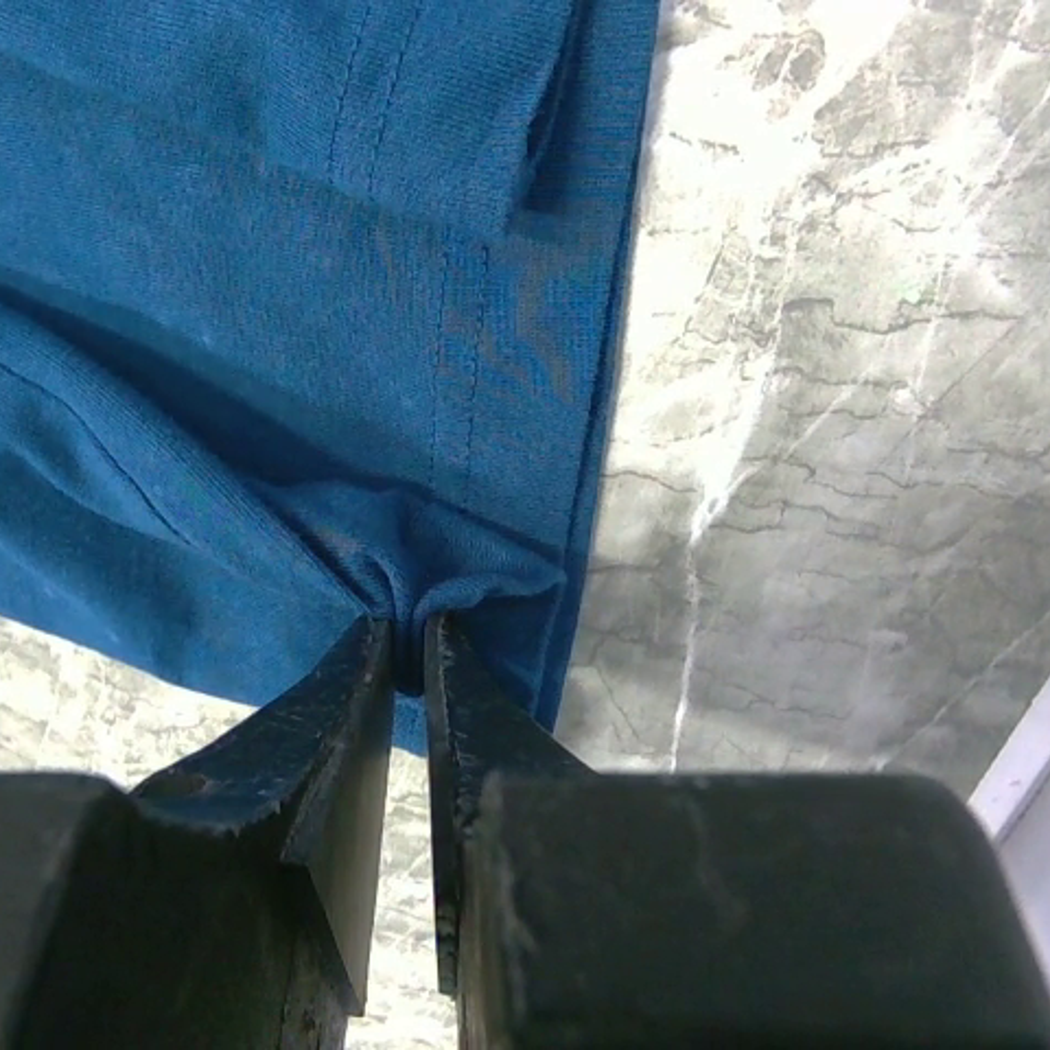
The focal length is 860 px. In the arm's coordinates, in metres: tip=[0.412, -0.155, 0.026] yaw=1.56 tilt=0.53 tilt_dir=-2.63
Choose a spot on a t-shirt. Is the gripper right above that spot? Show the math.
T-shirt: at (162, 263)
Going straight down, the gripper lands at: (409, 625)
Offset right in the image: about -0.047 m
Offset up in the image: about 0.057 m
Image right, in the arm's axes = (cos(yaw), sin(yaw)) = (cos(1.56), sin(1.56)) = (0.011, 1.000)
Image up, in the arm's axes = (-sin(yaw), cos(yaw)) = (-1.000, 0.011)
Move = offset right * image right + offset up * image up = -0.047 * (0.011, 1.000) + 0.057 * (-1.000, 0.011) = (-0.058, -0.046) m
Target = tip + move = (0.412, -0.155) + (-0.058, -0.046) = (0.354, -0.201) m
Distance to move = sqrt((-0.058)^2 + (-0.046)^2) = 0.074 m
Lined up (within 0.02 m)? 0.074 >= 0.02, so no
